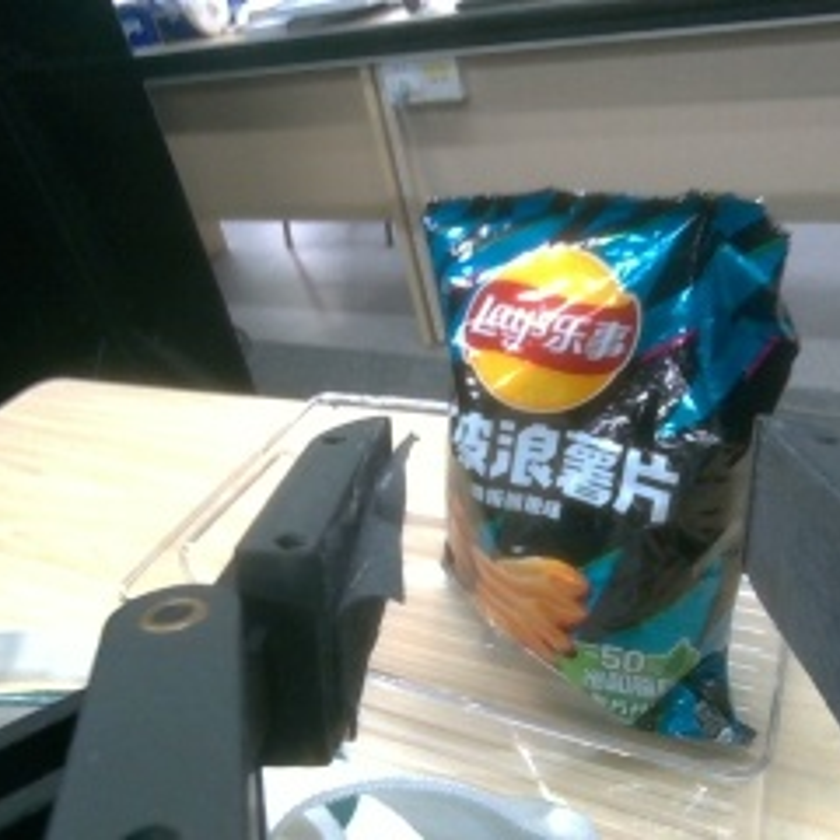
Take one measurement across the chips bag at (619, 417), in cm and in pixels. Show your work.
Physical size ≈ 19.9 cm
Endpoints: (604, 193), (642, 727)
Apparent size = √((642 − 604)² + (727 − 193)²) = 535 px
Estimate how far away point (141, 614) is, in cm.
6.6
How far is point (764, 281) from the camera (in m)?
0.22
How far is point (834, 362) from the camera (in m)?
1.64
